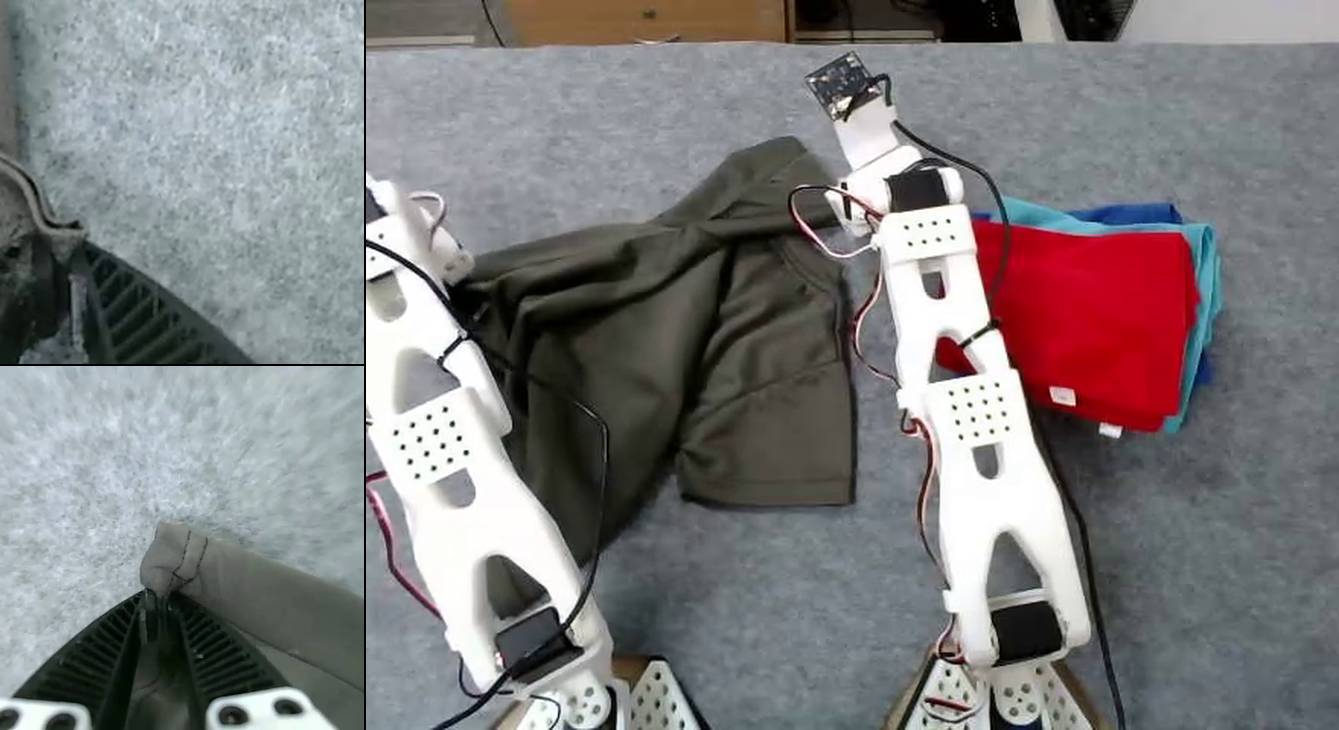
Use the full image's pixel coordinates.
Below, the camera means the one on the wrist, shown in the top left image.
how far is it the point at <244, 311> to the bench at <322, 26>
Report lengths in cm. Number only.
7

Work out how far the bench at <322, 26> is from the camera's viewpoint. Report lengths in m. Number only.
0.19

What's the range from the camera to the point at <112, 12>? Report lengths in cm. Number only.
18

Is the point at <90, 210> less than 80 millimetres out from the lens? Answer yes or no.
No

